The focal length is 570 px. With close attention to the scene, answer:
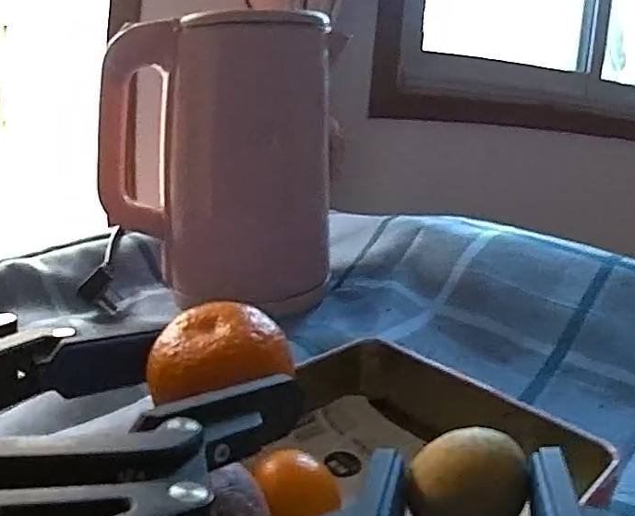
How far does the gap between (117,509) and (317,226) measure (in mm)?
368

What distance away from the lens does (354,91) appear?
1.165 metres

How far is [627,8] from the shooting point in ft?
4.471

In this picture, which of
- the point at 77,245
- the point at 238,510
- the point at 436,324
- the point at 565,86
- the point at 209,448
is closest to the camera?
the point at 209,448

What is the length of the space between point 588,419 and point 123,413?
0.270 meters

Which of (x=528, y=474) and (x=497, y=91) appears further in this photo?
(x=497, y=91)

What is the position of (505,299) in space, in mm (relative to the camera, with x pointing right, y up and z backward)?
(137, -30, -397)

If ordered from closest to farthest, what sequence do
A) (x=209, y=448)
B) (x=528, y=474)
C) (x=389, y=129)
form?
1. (x=528, y=474)
2. (x=209, y=448)
3. (x=389, y=129)

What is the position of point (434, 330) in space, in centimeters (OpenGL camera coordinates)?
(8.3, -5.2, -39.4)

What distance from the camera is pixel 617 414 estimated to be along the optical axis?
0.289 m

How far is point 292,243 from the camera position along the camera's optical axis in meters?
0.434

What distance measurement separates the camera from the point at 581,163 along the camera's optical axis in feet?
4.456

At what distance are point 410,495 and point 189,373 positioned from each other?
0.078 m

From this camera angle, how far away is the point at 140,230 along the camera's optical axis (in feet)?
1.479

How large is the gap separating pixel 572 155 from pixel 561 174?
0.199 feet

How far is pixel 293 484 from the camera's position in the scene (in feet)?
0.696

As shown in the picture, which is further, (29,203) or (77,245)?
(29,203)

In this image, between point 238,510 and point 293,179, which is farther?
point 293,179

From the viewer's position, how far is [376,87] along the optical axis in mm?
1175

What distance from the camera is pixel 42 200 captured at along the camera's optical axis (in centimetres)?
113.7

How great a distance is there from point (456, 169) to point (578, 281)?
0.930 meters

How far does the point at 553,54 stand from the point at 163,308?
51.92 inches

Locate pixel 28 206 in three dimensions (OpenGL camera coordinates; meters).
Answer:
(-0.647, 0.127, -1.131)
